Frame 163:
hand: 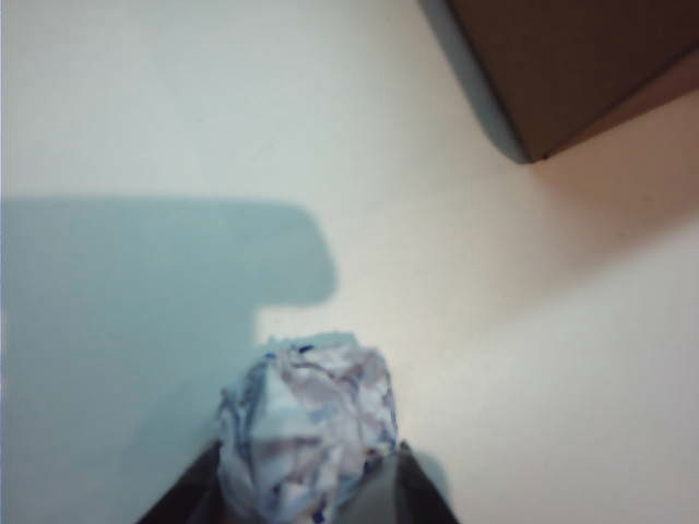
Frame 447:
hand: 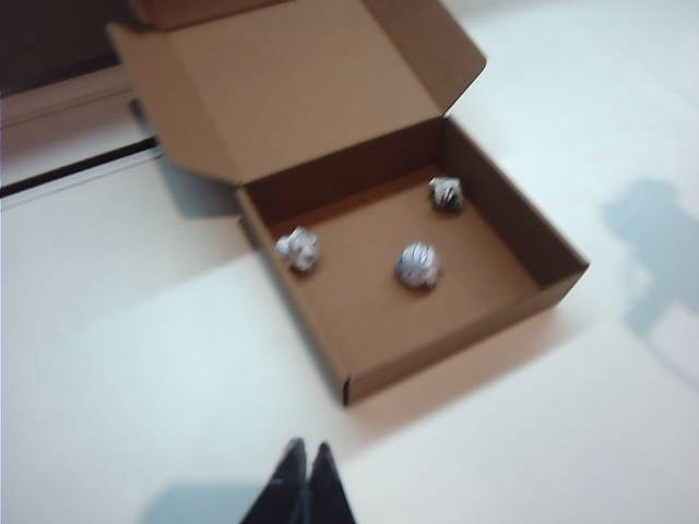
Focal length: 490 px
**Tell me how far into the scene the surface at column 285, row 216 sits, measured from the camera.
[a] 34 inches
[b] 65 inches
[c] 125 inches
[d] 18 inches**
d

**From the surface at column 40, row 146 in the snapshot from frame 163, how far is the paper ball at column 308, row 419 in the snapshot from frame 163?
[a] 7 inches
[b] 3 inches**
b

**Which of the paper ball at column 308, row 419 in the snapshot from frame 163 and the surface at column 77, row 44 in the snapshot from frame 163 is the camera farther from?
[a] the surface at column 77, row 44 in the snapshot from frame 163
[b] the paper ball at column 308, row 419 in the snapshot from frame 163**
a

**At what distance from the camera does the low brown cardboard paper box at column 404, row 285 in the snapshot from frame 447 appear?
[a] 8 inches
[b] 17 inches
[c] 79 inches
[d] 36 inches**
b

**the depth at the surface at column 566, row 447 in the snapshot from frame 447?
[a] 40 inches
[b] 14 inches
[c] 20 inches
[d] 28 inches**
b

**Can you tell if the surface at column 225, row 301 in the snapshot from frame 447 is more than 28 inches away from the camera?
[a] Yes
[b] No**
b

